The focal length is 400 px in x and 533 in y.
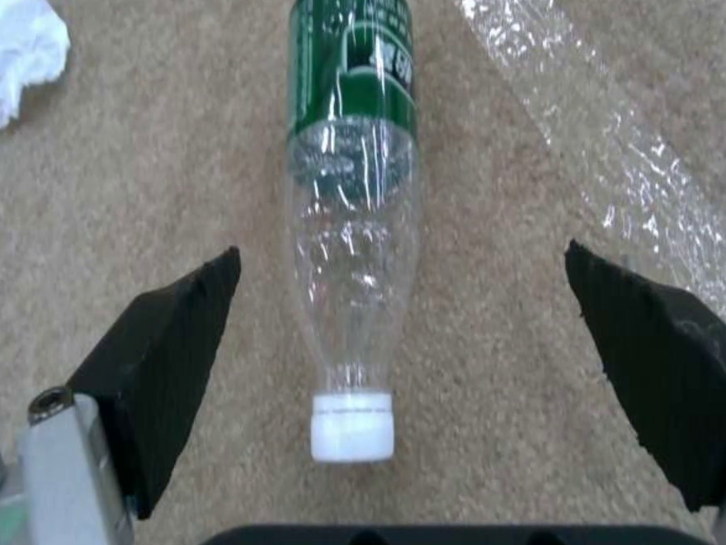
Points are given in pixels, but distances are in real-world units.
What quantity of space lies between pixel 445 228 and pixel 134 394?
15.3 centimetres

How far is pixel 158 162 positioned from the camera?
250 millimetres

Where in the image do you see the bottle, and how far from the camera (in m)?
[351,215], 0.153 m

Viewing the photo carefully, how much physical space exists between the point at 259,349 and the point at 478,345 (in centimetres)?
10.8

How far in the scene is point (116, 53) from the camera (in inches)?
11.08

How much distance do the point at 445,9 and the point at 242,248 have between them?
15.4 centimetres

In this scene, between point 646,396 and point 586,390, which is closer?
point 646,396

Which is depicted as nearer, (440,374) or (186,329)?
(186,329)

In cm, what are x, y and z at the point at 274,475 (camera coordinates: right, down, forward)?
(-4.1, 7.1, 19.0)

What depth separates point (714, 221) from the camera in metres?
0.17

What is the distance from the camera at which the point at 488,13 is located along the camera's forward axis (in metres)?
0.22

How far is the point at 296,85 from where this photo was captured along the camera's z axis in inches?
6.59

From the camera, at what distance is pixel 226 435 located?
0.20 m

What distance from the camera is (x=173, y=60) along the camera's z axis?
26.8cm

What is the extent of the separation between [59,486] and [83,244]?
22.8cm

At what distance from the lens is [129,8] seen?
0.29 m

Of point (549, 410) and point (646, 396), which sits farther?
point (549, 410)

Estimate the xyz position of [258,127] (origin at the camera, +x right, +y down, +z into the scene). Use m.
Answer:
(-0.062, -0.065, 0.239)
